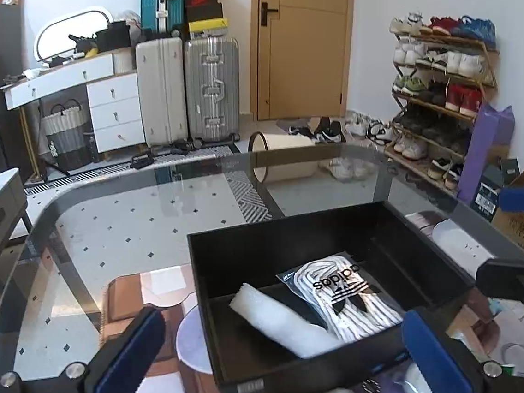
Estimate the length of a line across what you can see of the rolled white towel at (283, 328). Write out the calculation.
Physical span ≈ 2.5 cm
Edge pixels: (275, 342), (295, 311)
Span in the image = √((295 − 275)² + (342 − 311)²) = 37 px
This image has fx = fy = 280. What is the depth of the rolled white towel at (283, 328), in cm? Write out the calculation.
Depth = focal length × physical span / span in the image = 280 × 2.5 / 37 = 18.9 cm
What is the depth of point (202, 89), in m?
1.578
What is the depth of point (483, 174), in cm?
113.6
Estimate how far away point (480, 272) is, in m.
0.102
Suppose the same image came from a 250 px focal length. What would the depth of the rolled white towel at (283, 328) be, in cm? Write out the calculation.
Depth = focal length × physical span / span in the image = 250 × 2.5 / 37 = 16.9 cm
